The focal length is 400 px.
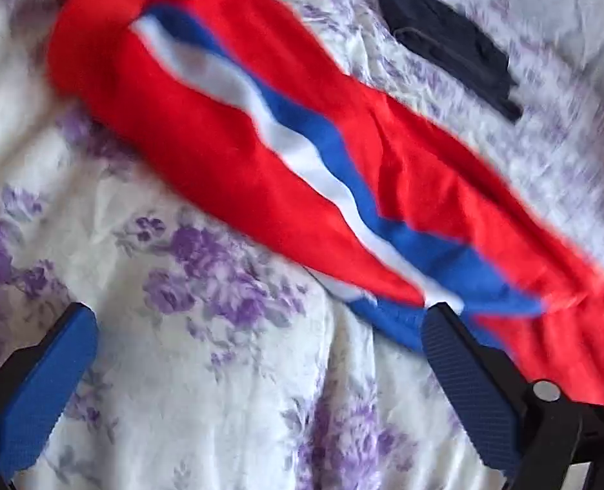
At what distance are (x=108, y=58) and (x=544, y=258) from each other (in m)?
0.36

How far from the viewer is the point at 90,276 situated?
11.5 cm

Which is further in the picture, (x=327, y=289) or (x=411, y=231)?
(x=411, y=231)

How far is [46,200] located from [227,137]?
73 mm

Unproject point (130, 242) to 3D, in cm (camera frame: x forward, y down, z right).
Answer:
(12.9, 0.0, -5.9)

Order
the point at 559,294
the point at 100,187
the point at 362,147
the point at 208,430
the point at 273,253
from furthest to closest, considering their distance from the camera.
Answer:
the point at 559,294, the point at 362,147, the point at 273,253, the point at 100,187, the point at 208,430

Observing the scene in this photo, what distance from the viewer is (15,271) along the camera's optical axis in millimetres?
103

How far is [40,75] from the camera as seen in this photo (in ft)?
0.47

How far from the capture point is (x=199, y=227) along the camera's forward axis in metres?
0.15

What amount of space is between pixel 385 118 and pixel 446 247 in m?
0.10

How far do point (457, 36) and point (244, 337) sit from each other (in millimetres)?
607

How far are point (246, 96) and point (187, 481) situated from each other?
0.14 meters

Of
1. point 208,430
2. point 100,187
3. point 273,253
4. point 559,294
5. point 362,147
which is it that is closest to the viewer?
point 208,430

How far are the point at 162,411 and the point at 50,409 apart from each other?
3.9 cm

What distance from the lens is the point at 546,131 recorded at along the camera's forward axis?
2.114 feet

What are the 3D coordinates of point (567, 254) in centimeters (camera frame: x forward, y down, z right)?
(31.9, 1.7, 25.5)

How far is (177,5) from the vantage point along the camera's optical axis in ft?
0.50

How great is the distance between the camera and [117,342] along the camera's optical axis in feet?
0.36

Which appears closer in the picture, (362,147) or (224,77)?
(224,77)

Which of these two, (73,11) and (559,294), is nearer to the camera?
(73,11)

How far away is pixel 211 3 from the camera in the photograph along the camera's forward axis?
0.17 meters

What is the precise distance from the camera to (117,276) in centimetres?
12.0

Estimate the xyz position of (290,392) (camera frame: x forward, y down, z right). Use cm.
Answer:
(13.6, 5.3, -0.3)
